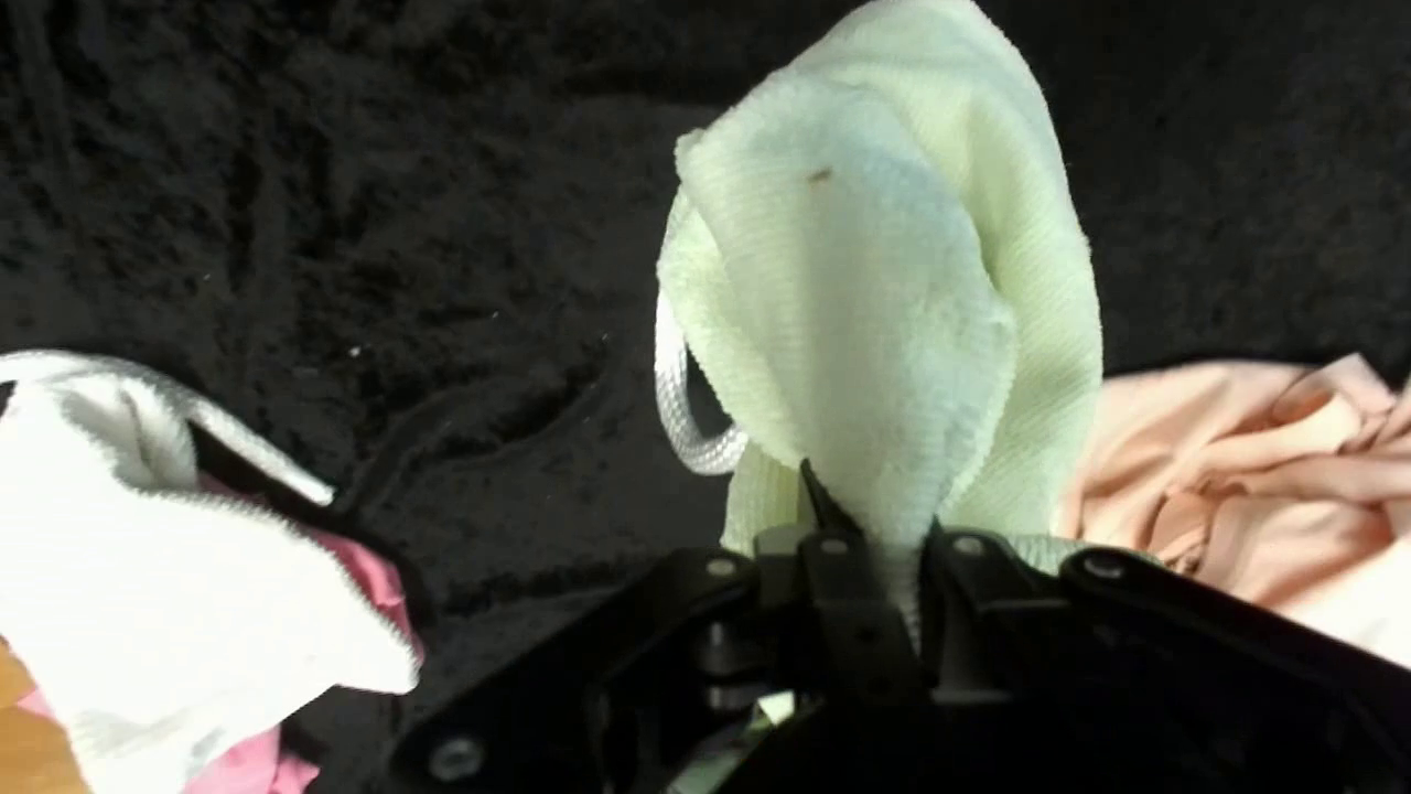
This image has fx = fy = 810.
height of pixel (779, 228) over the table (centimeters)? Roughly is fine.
It's 19 cm up.
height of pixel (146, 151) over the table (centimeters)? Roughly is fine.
It's 0 cm up.
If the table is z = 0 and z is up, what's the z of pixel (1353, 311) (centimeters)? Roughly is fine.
Its height is 0 cm.
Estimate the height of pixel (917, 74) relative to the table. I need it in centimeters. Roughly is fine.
Its height is 16 cm.
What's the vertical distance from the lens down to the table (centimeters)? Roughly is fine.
The camera is at 34 cm.
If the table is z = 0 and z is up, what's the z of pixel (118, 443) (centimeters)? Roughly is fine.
It's 5 cm up.
